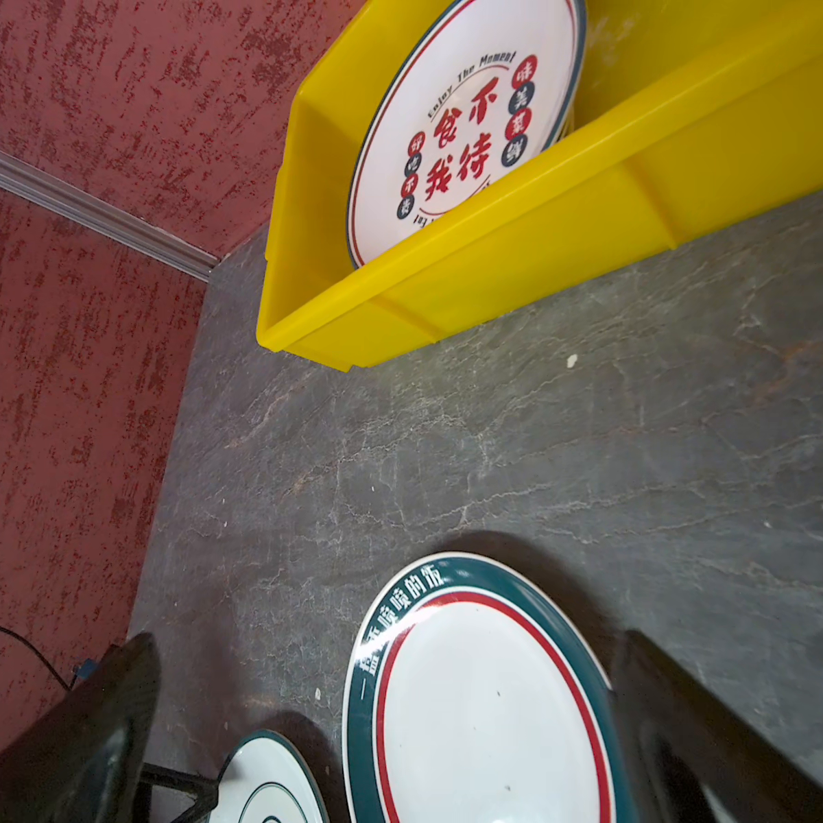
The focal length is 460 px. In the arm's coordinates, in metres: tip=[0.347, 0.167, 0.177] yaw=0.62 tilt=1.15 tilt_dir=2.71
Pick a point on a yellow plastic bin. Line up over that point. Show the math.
Yellow plastic bin: pixel (741, 101)
Going straight down, the gripper lands at: (672, 658)
Offset right in the image ≈ 0.088 m
Offset up in the image ≈ 0.154 m
Image right, in the arm's axes = (cos(yaw), sin(yaw)) = (cos(0.62), sin(0.62)) = (0.814, 0.581)
Image up, in the arm's axes = (-sin(yaw), cos(yaw)) = (-0.581, 0.814)
Move = offset right · image right + offset up · image up = 0.088 · (0.814, 0.581) + 0.154 · (-0.581, 0.814) = (-0.018, 0.176) m
Goal = tip + move = (0.347, 0.167) + (-0.018, 0.176) = (0.329, 0.343) m
Length of the move = √((-0.018)² + 0.176²) = 0.177 m
Already lined up (within 0.02 m)? 0.177 ≥ 0.02, so no
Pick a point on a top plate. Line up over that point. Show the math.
Top plate: pixel (476, 104)
Going straight down, the gripper lands at: (672, 658)
Offset right in the image ≈ -0.023 m
Offset up in the image ≈ 0.308 m
Image right, in the arm's axes = (cos(yaw), sin(yaw)) = (cos(0.62), sin(0.62)) = (0.814, 0.581)
Image up, in the arm's axes = (-sin(yaw), cos(yaw)) = (-0.581, 0.814)
Move = offset right · image right + offset up · image up = -0.023 · (0.814, 0.581) + 0.308 · (-0.581, 0.814) = (-0.198, 0.237) m
Goal = tip + move = (0.347, 0.167) + (-0.198, 0.237) = (0.149, 0.404) m
Length of the move = √((-0.198)² + 0.237²) = 0.309 m
Already lined up (within 0.02 m)? 0.309 ≥ 0.02, so no
